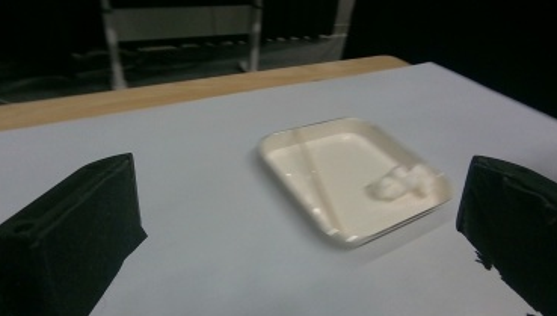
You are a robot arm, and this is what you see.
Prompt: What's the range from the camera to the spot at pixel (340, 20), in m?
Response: 2.683 m

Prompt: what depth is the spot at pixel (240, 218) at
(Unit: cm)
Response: 27.4 cm

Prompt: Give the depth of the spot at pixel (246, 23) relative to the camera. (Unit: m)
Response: 1.845 m

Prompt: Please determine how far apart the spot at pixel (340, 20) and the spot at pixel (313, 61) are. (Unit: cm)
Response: 63.3 cm

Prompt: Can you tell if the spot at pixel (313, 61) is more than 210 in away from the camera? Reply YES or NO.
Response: NO

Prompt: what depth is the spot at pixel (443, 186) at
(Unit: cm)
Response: 32.1 cm

